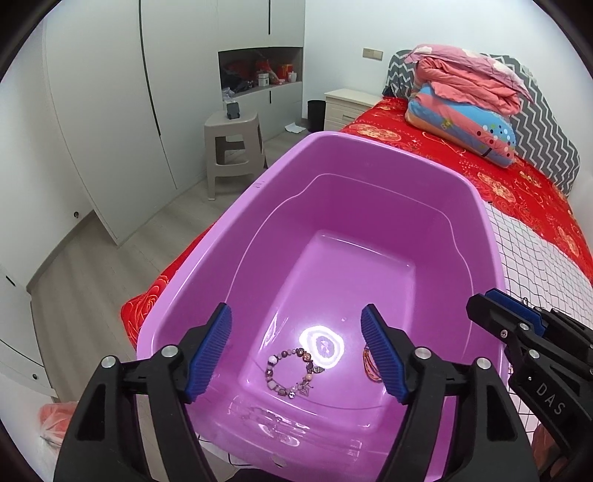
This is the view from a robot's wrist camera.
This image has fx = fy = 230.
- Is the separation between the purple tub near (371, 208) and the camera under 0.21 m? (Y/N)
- N
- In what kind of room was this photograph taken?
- The photograph was taken in a bedroom.
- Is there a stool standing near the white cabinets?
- Yes, there is.
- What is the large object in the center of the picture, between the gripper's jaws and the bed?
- It is a purple plastic tub.
